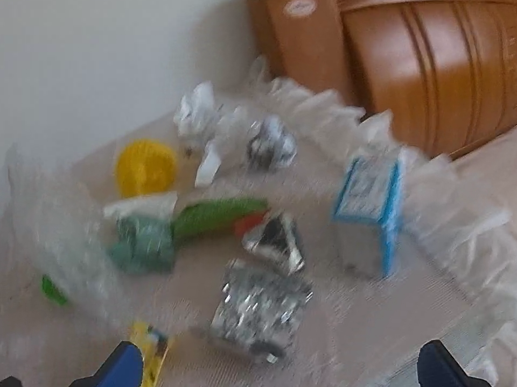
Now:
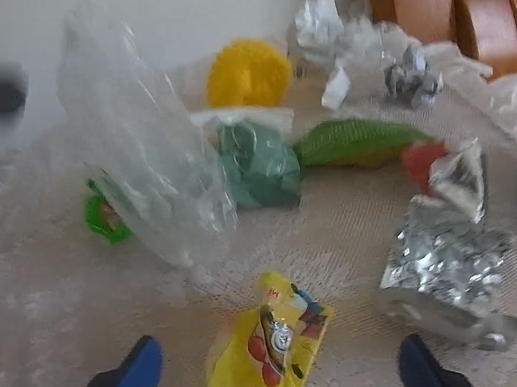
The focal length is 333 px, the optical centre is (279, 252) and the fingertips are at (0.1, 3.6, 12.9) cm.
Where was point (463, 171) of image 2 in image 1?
[276, 233]
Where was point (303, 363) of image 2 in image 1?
[155, 373]
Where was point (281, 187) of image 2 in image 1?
[159, 259]
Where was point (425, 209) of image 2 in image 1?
[234, 270]
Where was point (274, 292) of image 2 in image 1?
[135, 332]
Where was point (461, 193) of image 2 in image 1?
[273, 250]
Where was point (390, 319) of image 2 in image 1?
[217, 346]
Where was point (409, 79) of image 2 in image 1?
[262, 152]
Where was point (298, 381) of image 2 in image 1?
[152, 383]
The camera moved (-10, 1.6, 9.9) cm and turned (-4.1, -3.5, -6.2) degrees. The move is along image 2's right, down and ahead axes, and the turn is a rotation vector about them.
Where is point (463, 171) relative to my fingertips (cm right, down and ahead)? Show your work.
Match in image 1: (276, 233)
Lens distortion: too large to triangulate
Depth by eye ≈ 18.1 cm
Right of the camera ≈ 11.5 cm
Down from the camera ≈ -5.0 cm
From the fingertips = (right, down, depth) - fingertips = (11.5, -5.0, 18.1) - (0.1, 3.6, 12.9) = (11.4, -8.6, 5.2) cm
Between the fingers? no
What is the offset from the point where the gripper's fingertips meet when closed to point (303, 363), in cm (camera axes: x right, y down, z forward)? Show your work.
Match in image 1: (155, 373)
Lens distortion: too large to triangulate
Depth by eye ≈ 14.2 cm
Right of the camera ≈ 1.0 cm
Down from the camera ≈ 4.9 cm
From the fingertips = (right, down, depth) - fingertips = (1.0, 4.9, 14.2) - (0.1, 3.6, 12.9) = (0.9, 1.3, 1.3) cm
Between the fingers? maybe
